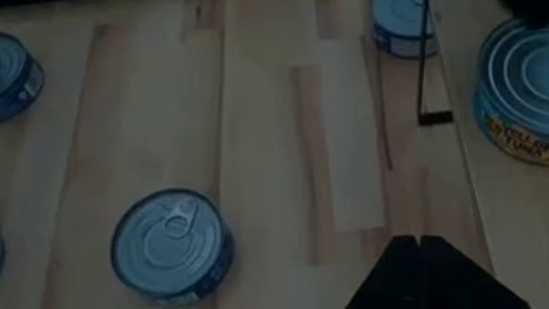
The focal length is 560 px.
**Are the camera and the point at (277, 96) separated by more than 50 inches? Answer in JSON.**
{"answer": false}

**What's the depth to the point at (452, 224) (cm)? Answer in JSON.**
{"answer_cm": 42.8}

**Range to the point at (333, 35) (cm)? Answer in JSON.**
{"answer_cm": 55.2}

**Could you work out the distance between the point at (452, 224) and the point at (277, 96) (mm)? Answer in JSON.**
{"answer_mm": 200}

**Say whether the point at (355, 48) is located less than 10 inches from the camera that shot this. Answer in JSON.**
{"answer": false}

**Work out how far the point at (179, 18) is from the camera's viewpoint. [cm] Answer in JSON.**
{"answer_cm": 59.9}

